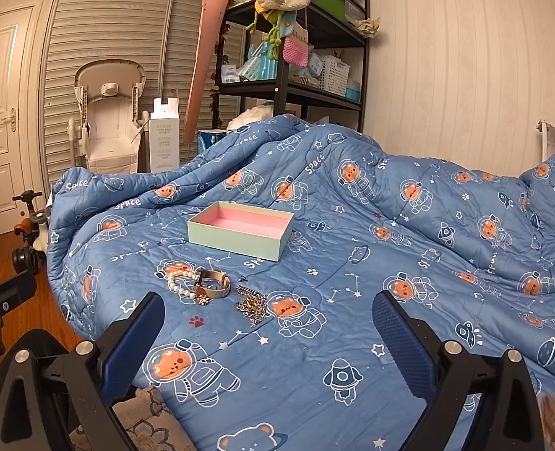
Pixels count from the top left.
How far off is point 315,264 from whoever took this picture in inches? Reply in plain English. Roughly 20 inches.
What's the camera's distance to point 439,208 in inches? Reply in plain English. The depth is 24 inches.
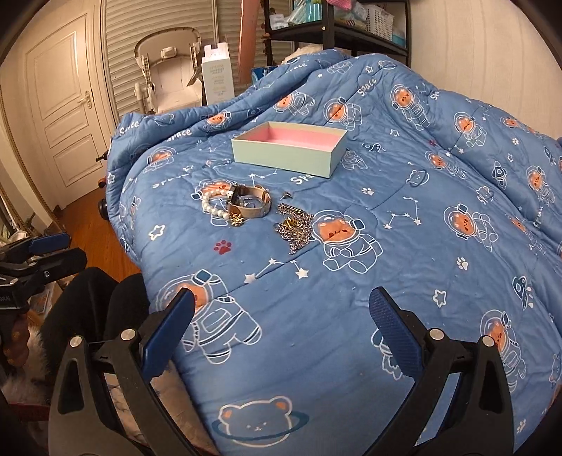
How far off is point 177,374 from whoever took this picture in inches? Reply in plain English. Roughly 5 inches.
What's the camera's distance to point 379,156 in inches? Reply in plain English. The depth is 17 inches.
